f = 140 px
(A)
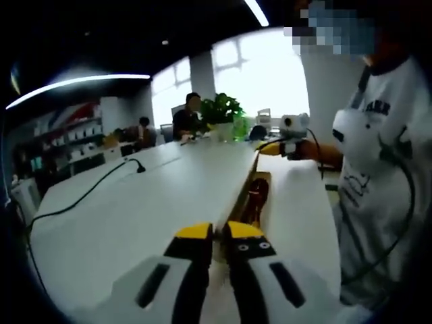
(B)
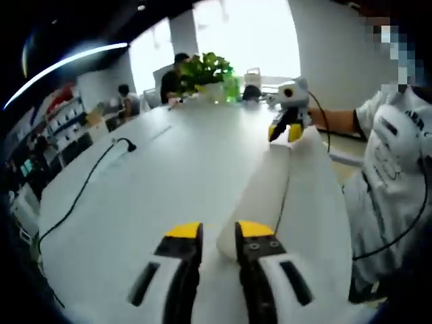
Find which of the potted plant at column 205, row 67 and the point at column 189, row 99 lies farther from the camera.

point at column 189, row 99

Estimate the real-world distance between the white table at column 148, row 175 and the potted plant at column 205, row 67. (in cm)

82.8

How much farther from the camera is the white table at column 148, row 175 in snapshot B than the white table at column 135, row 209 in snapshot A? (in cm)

4.8

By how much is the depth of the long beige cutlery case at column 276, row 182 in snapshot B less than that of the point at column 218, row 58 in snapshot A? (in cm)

225.5

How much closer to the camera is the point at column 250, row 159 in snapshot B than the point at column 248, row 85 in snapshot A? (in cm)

207.7

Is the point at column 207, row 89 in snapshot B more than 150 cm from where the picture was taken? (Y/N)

N

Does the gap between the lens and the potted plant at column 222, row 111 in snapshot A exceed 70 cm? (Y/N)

Y

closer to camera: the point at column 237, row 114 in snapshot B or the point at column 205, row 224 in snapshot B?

point at column 205, row 224 in snapshot B

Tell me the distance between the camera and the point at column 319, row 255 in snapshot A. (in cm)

10.8

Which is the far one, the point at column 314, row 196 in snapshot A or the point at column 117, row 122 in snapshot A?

point at column 117, row 122 in snapshot A

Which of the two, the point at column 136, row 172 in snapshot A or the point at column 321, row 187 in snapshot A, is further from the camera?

point at column 136, row 172 in snapshot A

